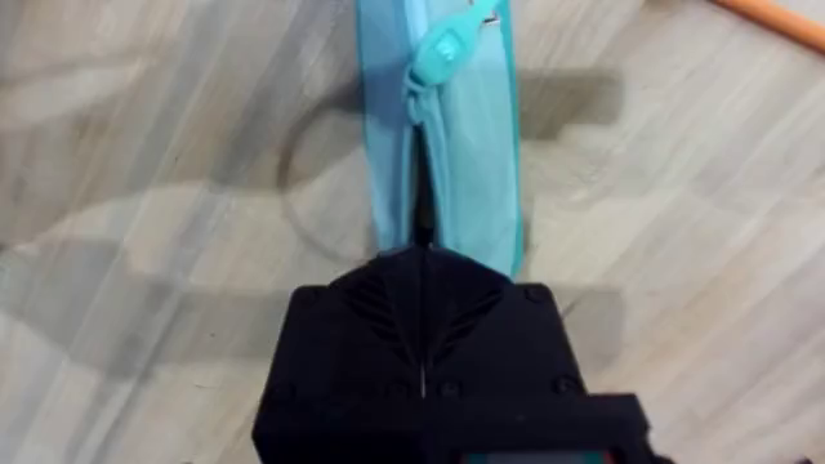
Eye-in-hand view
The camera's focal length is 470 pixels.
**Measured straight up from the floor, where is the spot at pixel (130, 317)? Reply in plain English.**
Its height is 0.0 in.

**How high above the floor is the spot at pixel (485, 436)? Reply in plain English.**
It's 8.8 in up.

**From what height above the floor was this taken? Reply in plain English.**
The camera is at 11.6 in.

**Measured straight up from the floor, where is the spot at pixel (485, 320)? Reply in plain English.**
Its height is 7.3 in.

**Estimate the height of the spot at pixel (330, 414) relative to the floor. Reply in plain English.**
Its height is 8.7 in.

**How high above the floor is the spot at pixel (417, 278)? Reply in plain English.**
It's 6.6 in up.

